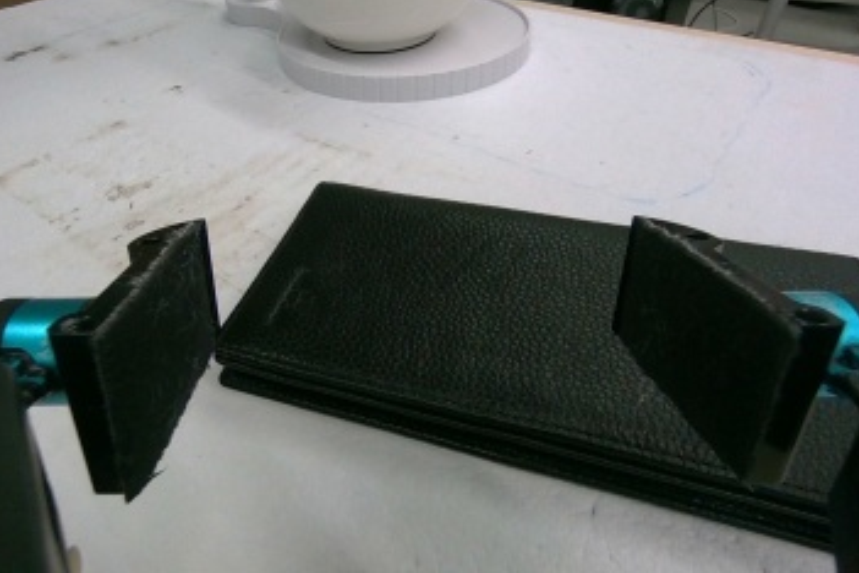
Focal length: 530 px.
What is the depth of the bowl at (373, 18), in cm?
31.3
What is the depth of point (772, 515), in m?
0.12
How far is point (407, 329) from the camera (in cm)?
15.8
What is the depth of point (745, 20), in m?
1.90
